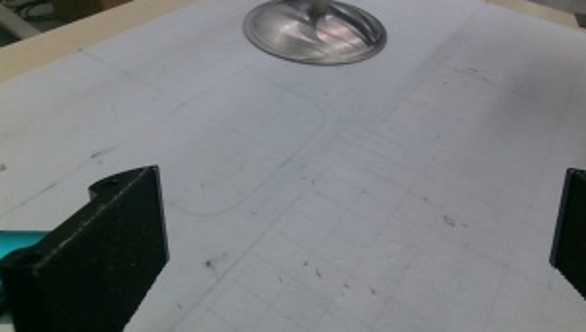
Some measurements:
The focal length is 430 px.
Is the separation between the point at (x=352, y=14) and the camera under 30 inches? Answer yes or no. yes
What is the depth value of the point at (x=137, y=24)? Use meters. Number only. 0.437
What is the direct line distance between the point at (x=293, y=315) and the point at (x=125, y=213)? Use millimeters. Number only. 157
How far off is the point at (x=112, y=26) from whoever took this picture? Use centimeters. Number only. 43.5
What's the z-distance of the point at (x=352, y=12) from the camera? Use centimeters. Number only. 46.2
